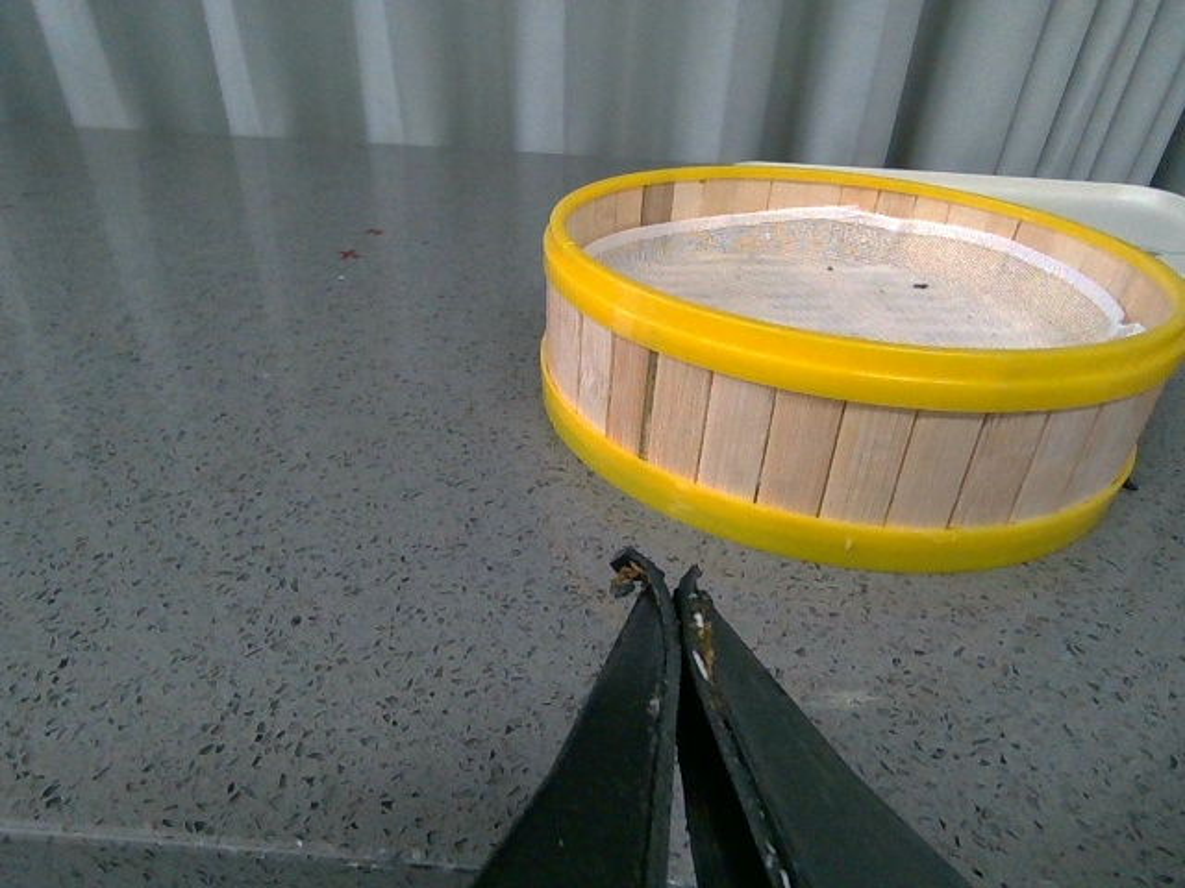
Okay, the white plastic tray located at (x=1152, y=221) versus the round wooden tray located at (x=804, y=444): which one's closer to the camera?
round wooden tray
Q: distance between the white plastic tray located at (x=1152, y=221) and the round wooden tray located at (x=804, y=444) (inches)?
22.9
